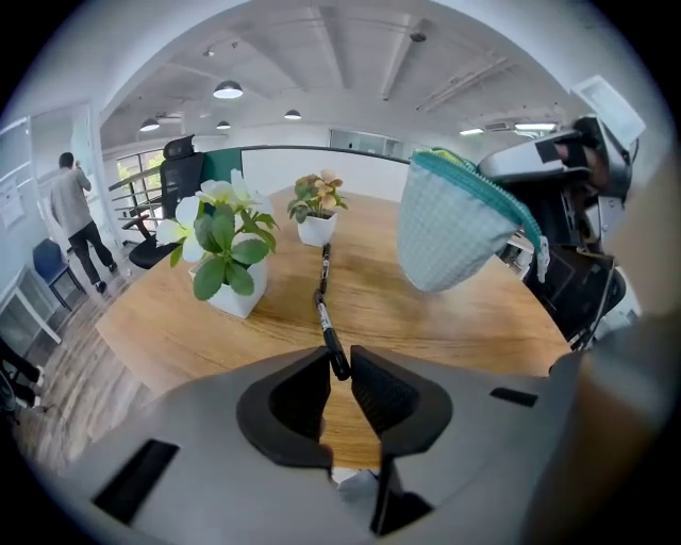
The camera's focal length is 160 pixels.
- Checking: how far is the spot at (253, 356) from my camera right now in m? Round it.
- 0.15 meters.
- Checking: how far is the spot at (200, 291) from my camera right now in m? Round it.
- 0.10 meters.
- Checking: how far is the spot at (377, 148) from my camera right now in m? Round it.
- 4.55 meters.
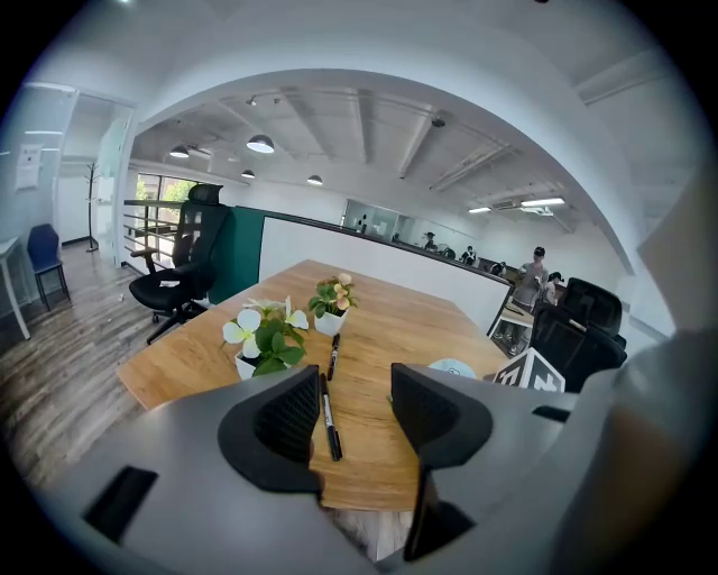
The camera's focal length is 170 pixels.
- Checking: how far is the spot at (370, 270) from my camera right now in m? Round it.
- 1.04 meters.
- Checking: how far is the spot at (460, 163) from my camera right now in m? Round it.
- 3.35 meters.
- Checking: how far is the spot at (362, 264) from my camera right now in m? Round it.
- 1.04 meters.
